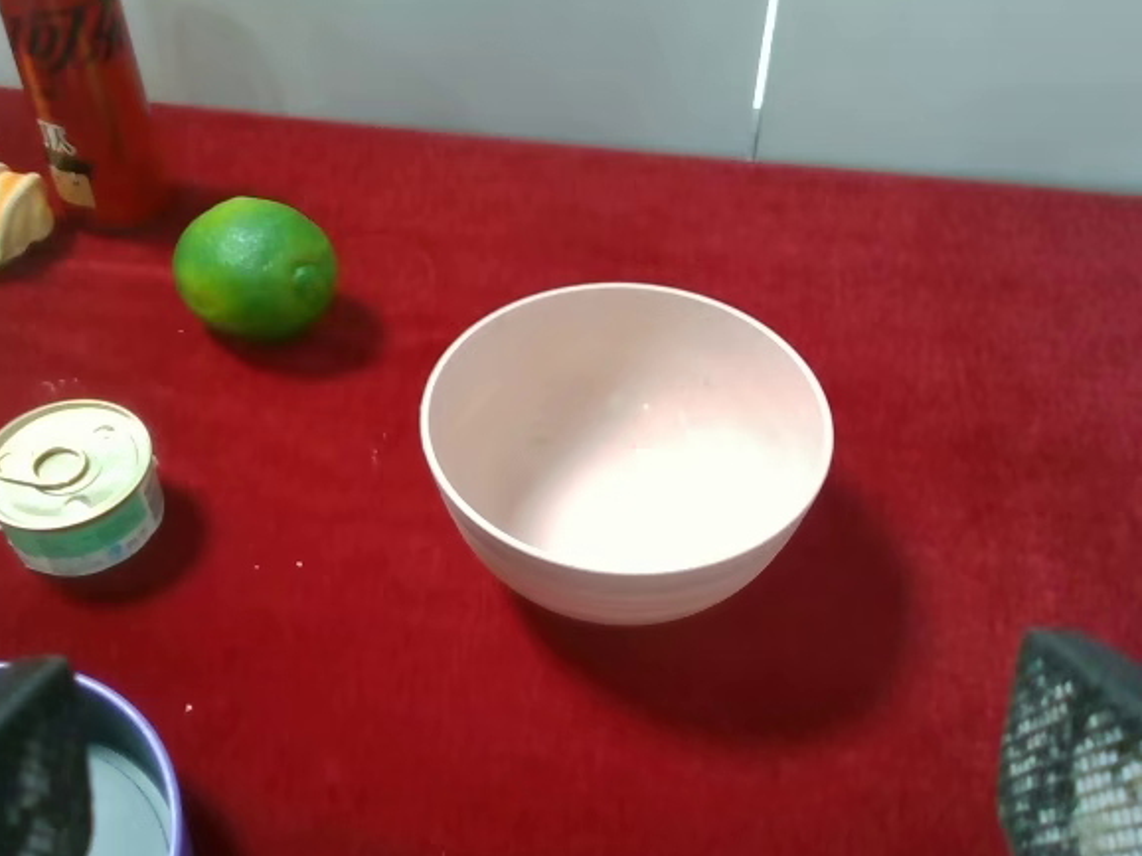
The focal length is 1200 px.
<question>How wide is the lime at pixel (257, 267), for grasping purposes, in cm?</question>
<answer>7.3 centimetres</answer>
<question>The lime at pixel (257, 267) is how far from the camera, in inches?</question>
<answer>20.7 inches</answer>
